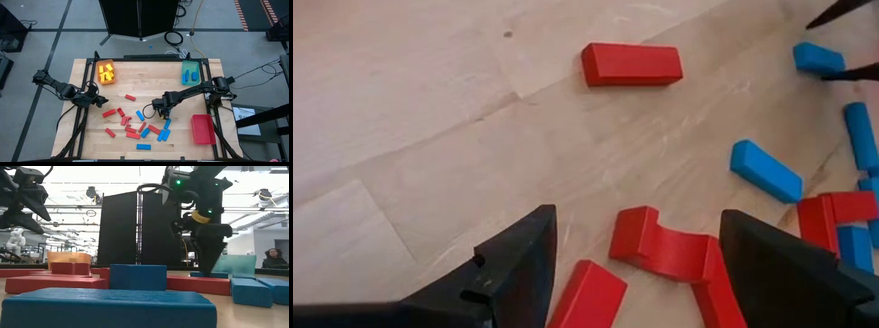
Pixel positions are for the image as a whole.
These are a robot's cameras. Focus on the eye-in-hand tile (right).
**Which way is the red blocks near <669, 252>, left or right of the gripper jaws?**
right

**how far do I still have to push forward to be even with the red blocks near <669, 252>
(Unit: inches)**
about 5 inches

